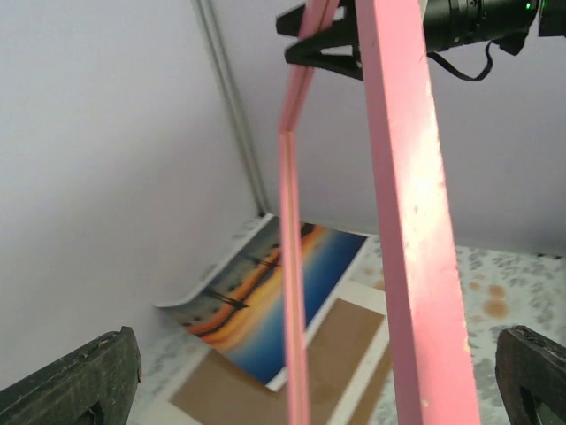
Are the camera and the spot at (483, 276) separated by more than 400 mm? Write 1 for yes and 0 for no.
1
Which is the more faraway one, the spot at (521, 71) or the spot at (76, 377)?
the spot at (521, 71)
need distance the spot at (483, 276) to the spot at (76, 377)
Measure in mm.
756 mm
